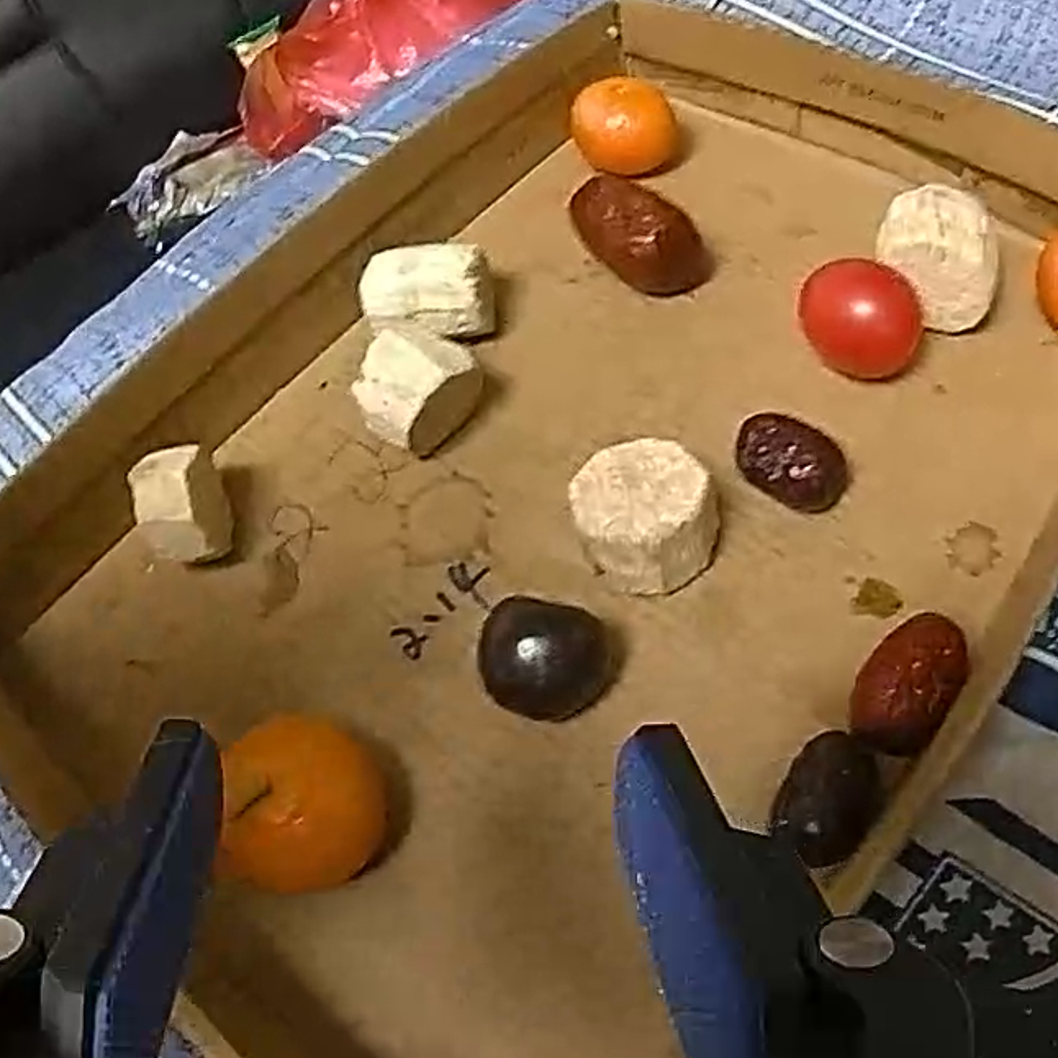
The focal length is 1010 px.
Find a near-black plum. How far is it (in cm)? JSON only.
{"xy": [544, 659], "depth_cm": 20.1}
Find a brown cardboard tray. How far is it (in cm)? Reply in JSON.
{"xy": [854, 100], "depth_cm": 27.3}
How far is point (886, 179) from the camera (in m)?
0.280
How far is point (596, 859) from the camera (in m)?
0.192
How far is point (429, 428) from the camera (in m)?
0.249
